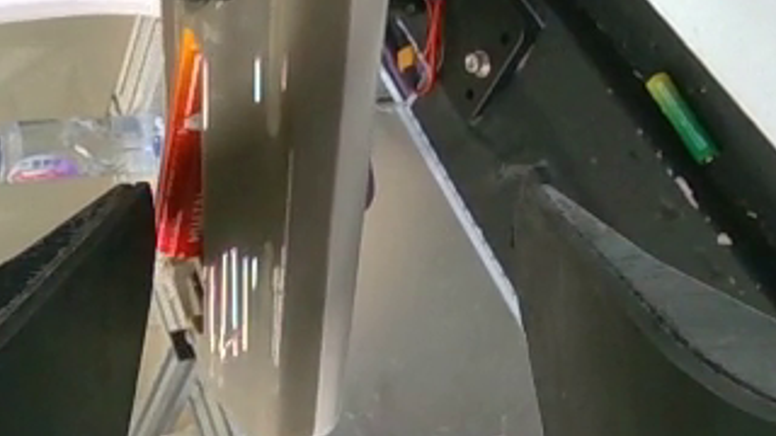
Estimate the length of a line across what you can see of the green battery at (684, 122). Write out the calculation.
Physical span ≈ 4.4 cm
Edge pixels: (653, 75), (711, 162)
Span in pixels = sqrt((711 - 653)^2 + (162 - 75)^2) = 105 px
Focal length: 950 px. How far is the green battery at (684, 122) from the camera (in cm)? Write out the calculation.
Distance from the camera = focal length * physical span / span in pixels = 950 * 4.4 / 105 = 39.8 cm
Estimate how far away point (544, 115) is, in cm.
45.8
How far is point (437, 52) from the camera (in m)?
0.52
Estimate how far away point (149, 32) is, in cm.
92.3
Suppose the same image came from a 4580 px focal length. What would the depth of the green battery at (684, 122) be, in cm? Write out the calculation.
Distance from the camera = focal length * physical span / span in pixels = 4580 * 4.4 / 105 = 191.9 cm
